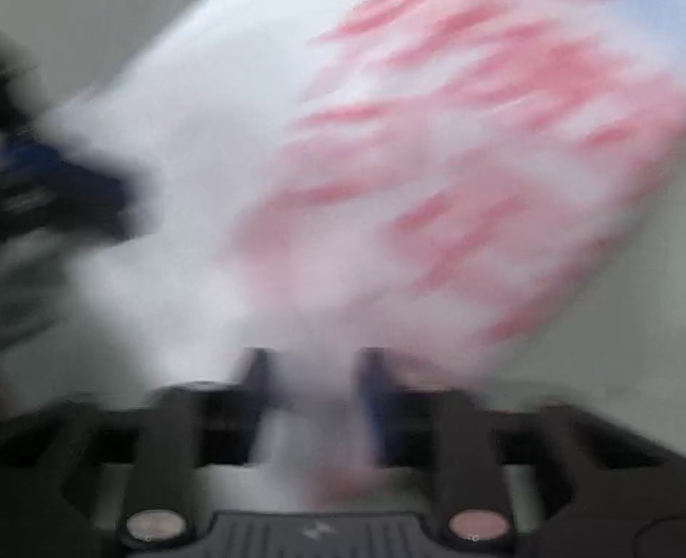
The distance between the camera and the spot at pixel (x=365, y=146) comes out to 17.3 cm.
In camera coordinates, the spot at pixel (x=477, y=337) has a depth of 15.2 cm.
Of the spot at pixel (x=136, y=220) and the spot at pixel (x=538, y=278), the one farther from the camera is the spot at pixel (x=136, y=220).
